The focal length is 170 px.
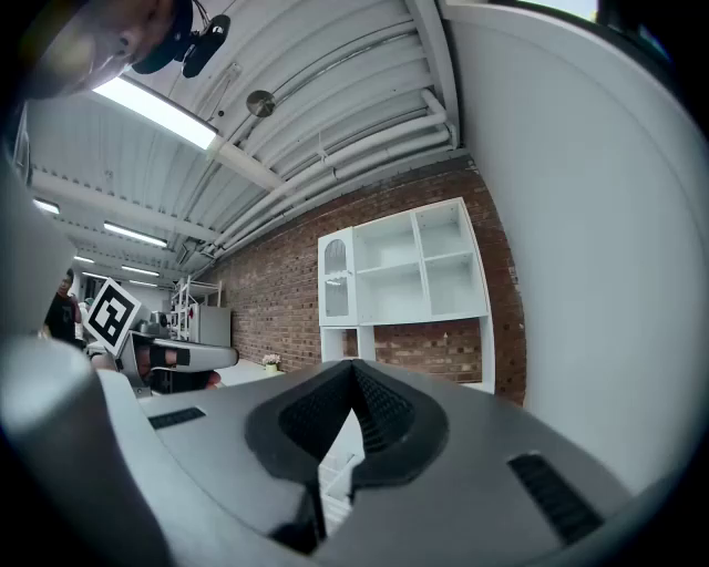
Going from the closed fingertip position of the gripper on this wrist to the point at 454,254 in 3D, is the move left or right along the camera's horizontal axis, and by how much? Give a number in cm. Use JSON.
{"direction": "right", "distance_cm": 53.1}

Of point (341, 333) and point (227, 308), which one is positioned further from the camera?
point (227, 308)

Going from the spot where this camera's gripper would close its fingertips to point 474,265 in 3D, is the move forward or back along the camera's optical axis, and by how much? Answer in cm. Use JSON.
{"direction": "forward", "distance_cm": 68.0}

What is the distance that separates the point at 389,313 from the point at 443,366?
0.524m

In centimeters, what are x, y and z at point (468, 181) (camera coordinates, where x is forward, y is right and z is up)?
(111.3, 92.6, 80.9)

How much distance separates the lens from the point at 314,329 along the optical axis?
152.6 centimetres

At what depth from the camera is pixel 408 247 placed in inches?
46.39

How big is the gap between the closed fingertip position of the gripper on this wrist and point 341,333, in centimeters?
122.7

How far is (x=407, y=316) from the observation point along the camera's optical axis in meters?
1.090

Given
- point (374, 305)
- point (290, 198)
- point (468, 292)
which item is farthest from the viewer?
point (290, 198)

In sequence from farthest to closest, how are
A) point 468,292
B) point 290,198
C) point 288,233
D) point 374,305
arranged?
point 288,233, point 290,198, point 374,305, point 468,292

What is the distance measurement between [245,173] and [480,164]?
2146 mm

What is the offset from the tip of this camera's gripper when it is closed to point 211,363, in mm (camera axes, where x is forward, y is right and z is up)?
(33, -155, -42)

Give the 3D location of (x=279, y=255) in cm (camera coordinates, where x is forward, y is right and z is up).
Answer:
(200.7, -96.8, 30.0)

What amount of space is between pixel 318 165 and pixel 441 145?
1066mm

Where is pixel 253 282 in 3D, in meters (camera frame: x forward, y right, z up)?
(2.183, -1.476, -0.059)

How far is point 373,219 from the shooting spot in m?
1.458

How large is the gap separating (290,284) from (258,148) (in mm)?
1508

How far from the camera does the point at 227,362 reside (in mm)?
156

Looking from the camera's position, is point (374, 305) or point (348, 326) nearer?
point (348, 326)

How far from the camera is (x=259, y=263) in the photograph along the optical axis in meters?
2.206

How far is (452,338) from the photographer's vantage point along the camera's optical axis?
99.7 centimetres

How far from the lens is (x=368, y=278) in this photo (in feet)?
3.891

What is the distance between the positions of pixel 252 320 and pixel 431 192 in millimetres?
2556

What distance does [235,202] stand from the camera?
2.026m

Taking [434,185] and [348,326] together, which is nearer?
[348,326]

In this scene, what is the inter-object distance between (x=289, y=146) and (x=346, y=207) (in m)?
0.894
